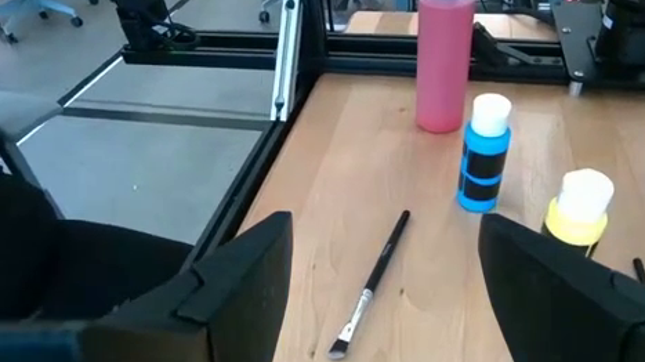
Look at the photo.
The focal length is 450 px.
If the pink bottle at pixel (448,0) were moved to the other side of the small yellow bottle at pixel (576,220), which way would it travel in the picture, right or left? right
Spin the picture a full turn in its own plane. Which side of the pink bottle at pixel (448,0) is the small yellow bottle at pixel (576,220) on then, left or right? right
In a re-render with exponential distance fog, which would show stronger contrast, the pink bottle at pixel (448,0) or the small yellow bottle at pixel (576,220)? the small yellow bottle
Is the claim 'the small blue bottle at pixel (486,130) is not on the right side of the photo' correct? no
